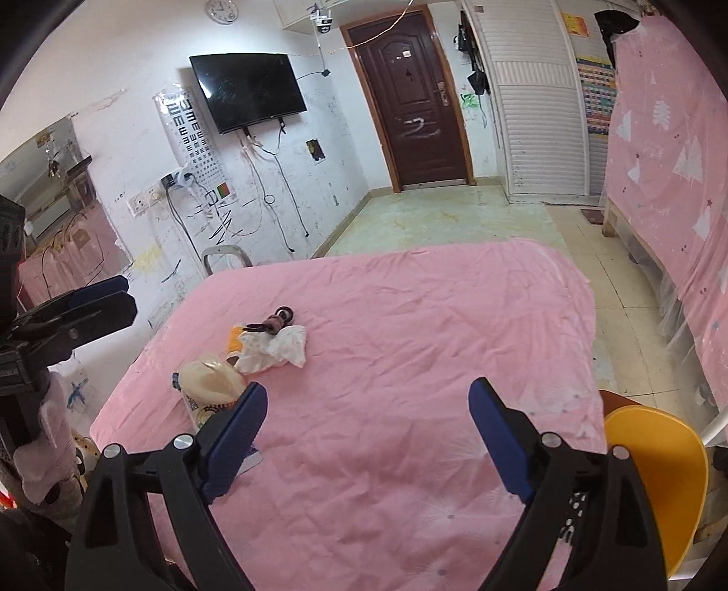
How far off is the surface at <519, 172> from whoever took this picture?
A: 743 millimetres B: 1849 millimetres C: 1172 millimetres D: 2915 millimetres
B

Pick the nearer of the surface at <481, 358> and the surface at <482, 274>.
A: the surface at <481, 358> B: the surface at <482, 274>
A

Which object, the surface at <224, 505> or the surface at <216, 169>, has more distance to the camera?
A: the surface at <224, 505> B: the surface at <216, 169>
B

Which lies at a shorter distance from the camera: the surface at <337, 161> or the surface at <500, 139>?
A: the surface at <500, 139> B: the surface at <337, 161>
A

